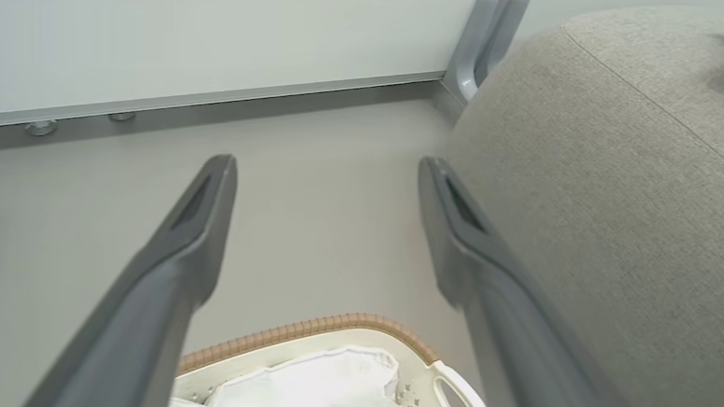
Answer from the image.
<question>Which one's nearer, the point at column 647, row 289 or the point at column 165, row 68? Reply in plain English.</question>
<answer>The point at column 647, row 289 is nearer the lens.</answer>
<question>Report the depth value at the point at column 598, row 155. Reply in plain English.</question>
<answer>Somewhere near 40.7 centimeters.</answer>
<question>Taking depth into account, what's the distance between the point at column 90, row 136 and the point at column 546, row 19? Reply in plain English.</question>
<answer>Approximately 78.4 centimeters.</answer>
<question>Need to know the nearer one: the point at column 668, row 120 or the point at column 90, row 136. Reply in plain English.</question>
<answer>The point at column 668, row 120, I think.</answer>
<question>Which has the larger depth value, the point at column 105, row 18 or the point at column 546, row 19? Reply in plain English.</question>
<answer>Farther: the point at column 546, row 19</answer>
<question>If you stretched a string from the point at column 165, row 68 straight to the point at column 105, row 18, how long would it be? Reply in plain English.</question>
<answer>9.9 centimeters</answer>
